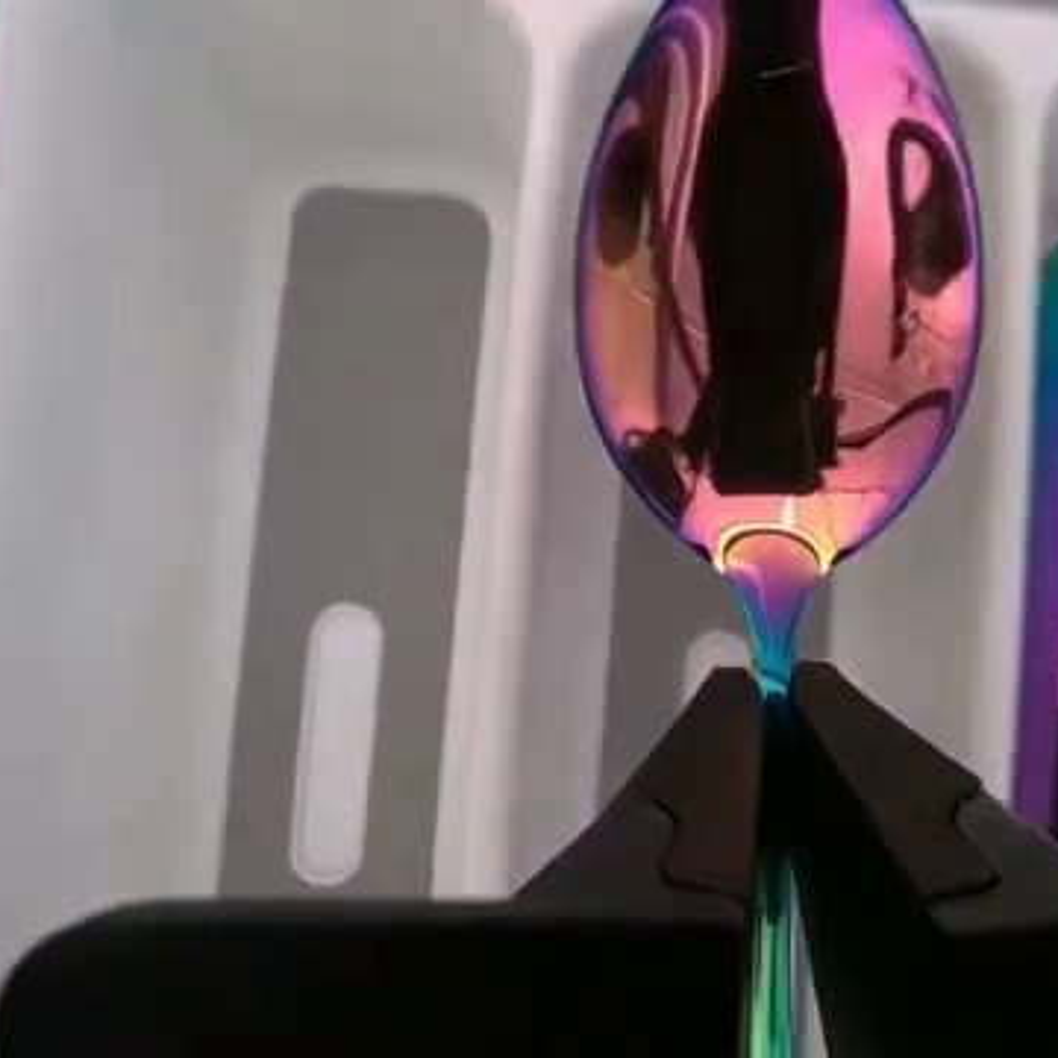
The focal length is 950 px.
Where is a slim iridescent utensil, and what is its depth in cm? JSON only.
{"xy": [780, 216], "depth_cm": 8.5}
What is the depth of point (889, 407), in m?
0.09
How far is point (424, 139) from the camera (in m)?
0.14
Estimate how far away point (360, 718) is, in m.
0.14
